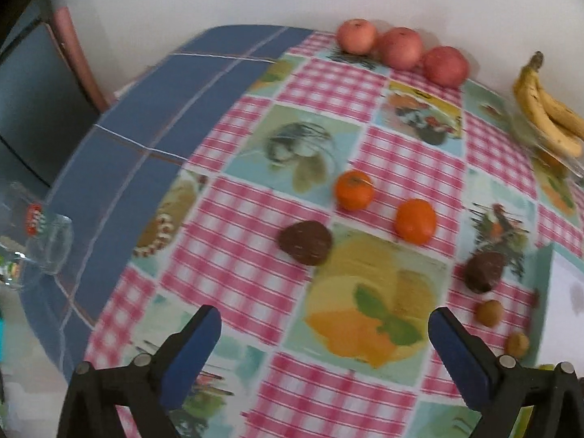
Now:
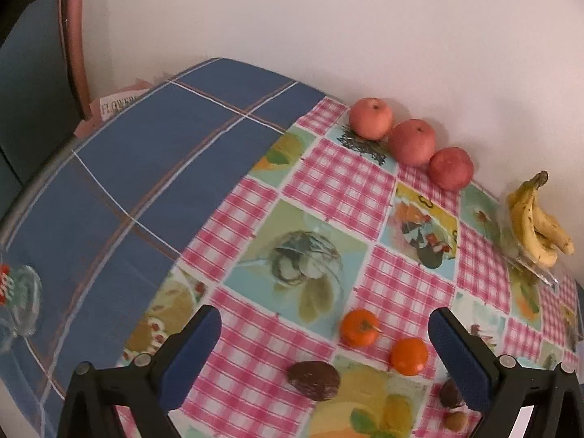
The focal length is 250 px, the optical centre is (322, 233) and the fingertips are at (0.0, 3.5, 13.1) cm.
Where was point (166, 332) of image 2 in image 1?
[171, 223]
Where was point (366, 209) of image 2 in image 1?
[358, 100]
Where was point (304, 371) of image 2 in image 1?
[293, 230]
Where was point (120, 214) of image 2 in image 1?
[139, 148]
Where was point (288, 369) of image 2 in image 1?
[281, 235]
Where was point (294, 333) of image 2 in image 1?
[288, 203]
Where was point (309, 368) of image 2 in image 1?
[299, 227]
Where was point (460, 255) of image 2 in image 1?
[467, 136]
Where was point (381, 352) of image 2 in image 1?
[385, 222]
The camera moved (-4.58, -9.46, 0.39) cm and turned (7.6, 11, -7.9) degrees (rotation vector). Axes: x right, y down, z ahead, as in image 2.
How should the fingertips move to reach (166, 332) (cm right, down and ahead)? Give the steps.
In image 1: (171, 223)
Lens distortion: too large to triangulate
Estimated depth ≈ 17.6 cm
Right of the camera ≈ -13.8 cm
Down from the camera ≈ 8.7 cm
From the fingertips = (right, down, depth) − fingertips = (-13.8, 8.7, 17.6) − (0.0, 3.5, 13.1) = (-13.8, 5.2, 4.5) cm
Between the fingers? no
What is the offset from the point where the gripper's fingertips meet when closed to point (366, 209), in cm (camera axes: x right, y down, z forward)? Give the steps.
In image 1: (358, 100)
Lens distortion: too large to triangulate
Estimated depth ≈ 29.9 cm
Right of the camera ≈ 5.4 cm
Down from the camera ≈ -3.0 cm
From the fingertips = (right, down, depth) − fingertips = (5.4, -3.0, 29.9) − (0.0, 3.5, 13.1) = (5.4, -6.5, 16.8) cm
Between the fingers? no
